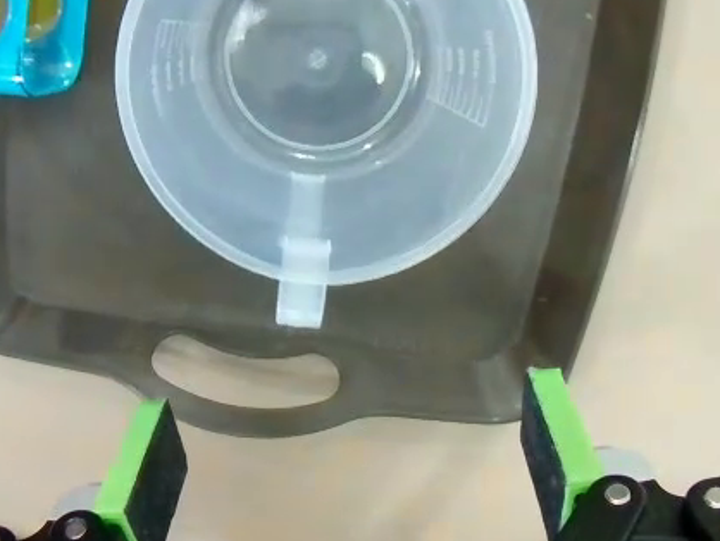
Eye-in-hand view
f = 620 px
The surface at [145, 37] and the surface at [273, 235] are six centimetres apart.
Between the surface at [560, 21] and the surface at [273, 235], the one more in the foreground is the surface at [273, 235].
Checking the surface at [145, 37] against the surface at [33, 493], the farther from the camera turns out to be the surface at [33, 493].
